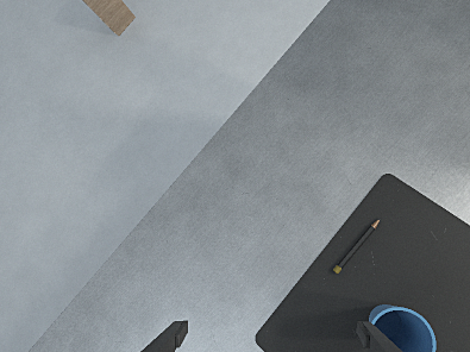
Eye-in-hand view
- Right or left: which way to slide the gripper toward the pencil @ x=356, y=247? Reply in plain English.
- Relative to the end effector, the pencil @ x=356, y=247 falls on the right.
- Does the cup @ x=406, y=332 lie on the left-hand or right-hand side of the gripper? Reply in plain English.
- Relative to my fingers, the cup @ x=406, y=332 is on my right.
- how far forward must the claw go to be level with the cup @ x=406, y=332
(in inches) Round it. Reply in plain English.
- Counting only the direction the gripper points, the cup @ x=406, y=332 is ahead of the jaw tips by 9in.
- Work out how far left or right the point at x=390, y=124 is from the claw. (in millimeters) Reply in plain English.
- The lateral offset of the point at x=390, y=124 from the gripper fingertips is 186mm to the right.
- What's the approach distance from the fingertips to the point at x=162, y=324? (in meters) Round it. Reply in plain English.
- In the gripper's forward direction, the gap from the tips to the point at x=162, y=324 measures 0.33m.
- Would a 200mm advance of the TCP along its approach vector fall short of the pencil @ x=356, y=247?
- Yes.
